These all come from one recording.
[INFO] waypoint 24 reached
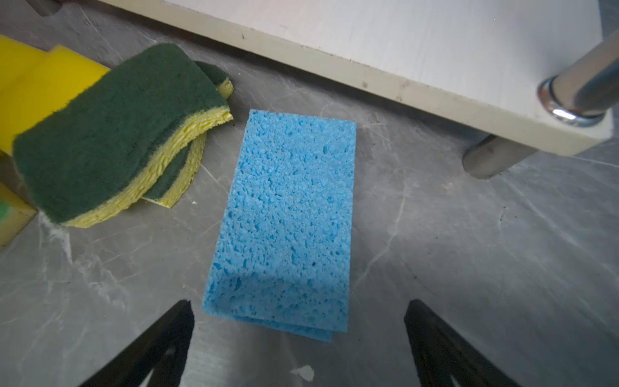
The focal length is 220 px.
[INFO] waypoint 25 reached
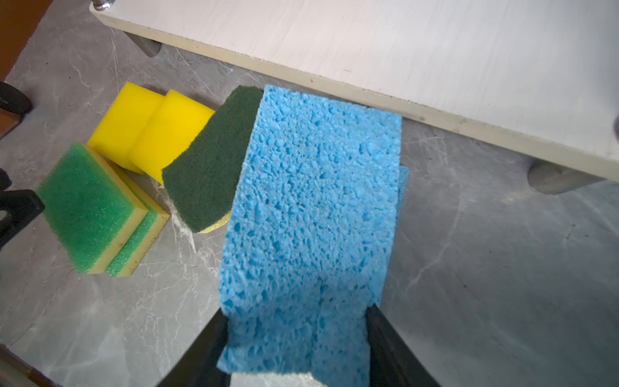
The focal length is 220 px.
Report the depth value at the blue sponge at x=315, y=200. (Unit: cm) Its depth is about 9.9 centimeters.
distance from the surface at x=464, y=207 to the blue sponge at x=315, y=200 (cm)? Just about 14.8 centimeters.
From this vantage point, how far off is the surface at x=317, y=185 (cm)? 10.2 centimeters or so.
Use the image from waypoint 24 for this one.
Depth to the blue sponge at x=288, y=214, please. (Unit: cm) 12.9 centimeters or so.
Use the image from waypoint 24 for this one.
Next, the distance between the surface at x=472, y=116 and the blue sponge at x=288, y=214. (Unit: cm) Around 11.6 centimeters.
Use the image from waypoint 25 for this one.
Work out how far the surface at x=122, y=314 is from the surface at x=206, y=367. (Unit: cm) Best guess: 22.3 centimeters.
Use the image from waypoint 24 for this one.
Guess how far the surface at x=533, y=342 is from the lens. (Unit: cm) The depth is 13.2 centimeters.
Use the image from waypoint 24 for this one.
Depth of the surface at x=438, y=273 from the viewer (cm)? 14.6 centimeters.
